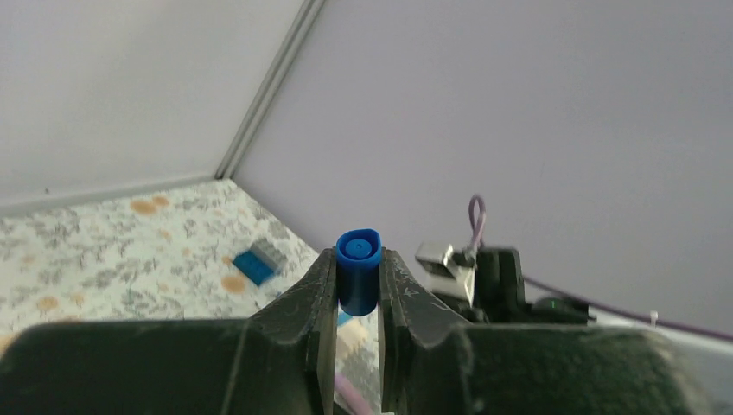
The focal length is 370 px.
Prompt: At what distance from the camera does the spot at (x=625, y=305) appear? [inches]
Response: 26.4 in

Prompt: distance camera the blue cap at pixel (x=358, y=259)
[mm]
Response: 121 mm

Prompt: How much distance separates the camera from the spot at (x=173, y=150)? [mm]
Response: 682 mm

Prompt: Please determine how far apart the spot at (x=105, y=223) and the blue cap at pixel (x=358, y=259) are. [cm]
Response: 56.9 cm

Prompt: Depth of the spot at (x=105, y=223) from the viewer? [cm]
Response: 54.1 cm

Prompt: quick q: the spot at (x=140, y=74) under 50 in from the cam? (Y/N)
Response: Y

